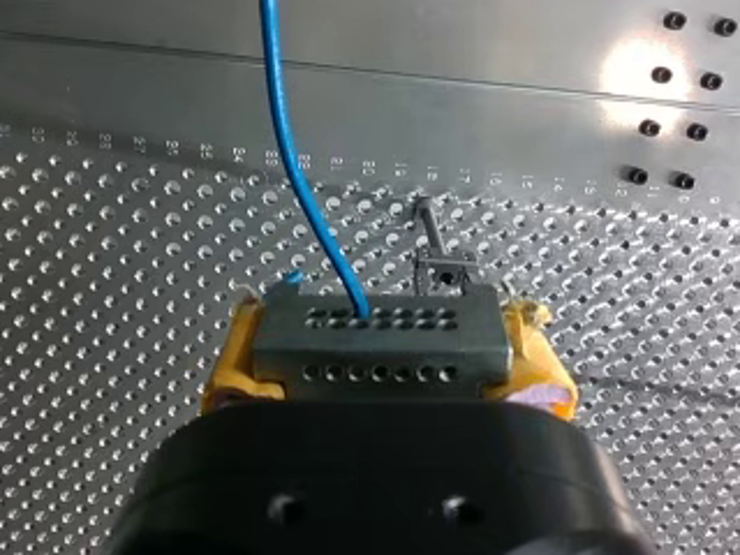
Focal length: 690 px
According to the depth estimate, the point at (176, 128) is 42.0 cm from the camera.
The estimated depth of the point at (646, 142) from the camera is 42.3 cm.
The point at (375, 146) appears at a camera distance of 42.4 cm.
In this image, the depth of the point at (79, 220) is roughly 44.0 cm.
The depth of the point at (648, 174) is 43.0 cm.
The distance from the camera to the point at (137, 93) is 41.2 cm.
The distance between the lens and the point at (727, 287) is 45.7 cm.
